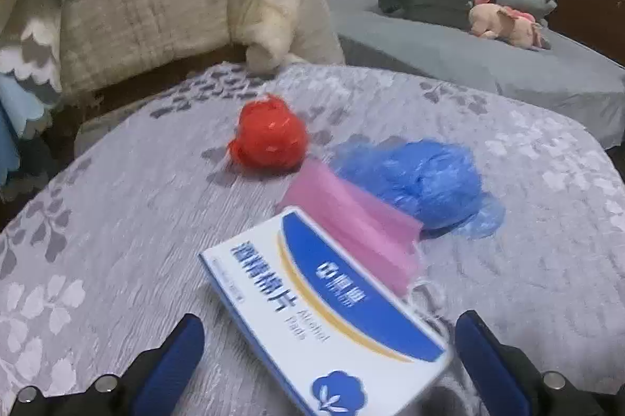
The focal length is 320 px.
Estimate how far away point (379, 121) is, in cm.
28.9
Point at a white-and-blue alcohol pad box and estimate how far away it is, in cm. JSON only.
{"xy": [330, 323], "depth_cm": 11.1}
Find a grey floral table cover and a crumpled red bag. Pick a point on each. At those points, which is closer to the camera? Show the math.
Grey floral table cover: pixel (567, 244), depth ~ 17.8 cm
Crumpled red bag: pixel (270, 136), depth ~ 20.6 cm
Comparison: 17.8 < 20.6
Closer to the camera: grey floral table cover
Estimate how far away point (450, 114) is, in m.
0.31
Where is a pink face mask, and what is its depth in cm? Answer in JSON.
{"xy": [357, 228], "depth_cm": 15.2}
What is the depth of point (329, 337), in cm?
10.7
